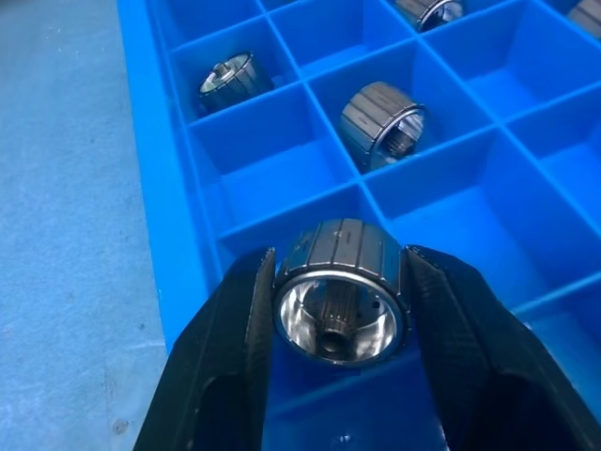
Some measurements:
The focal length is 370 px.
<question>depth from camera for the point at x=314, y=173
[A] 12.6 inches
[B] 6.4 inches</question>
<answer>B</answer>
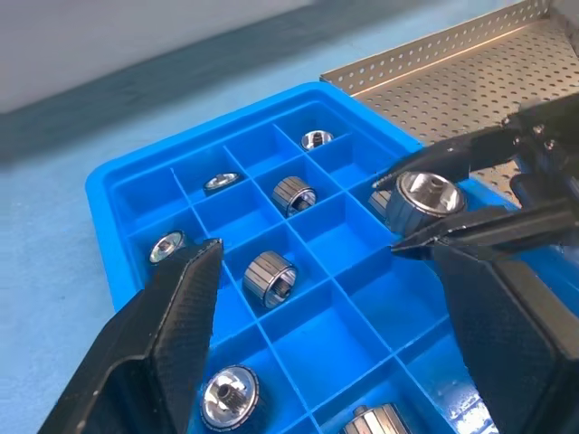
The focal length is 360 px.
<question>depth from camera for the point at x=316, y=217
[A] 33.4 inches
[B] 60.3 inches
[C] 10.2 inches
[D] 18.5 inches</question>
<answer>C</answer>
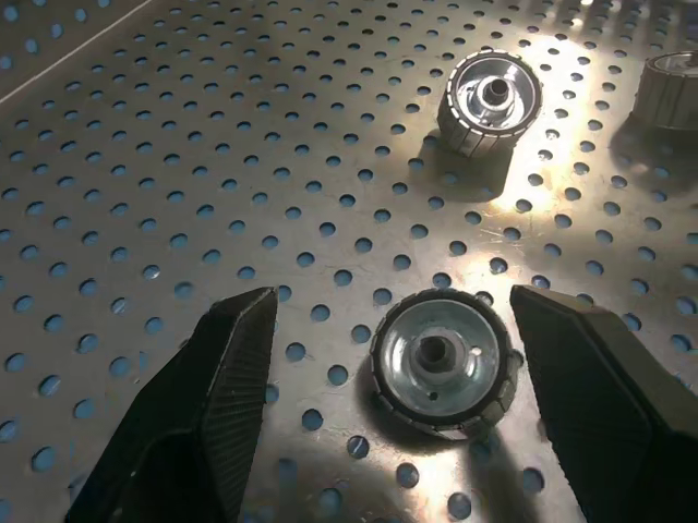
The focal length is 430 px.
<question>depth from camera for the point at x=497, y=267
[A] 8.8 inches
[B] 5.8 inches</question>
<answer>B</answer>
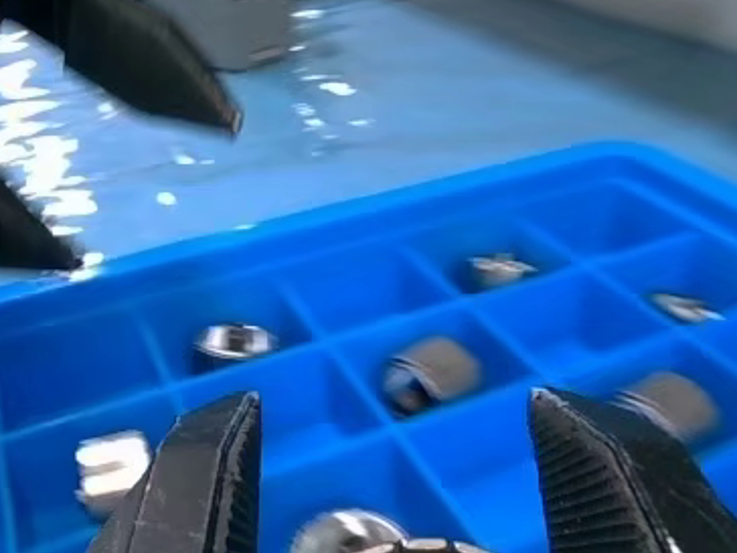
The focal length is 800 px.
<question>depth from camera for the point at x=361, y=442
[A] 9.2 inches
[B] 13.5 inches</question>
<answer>A</answer>
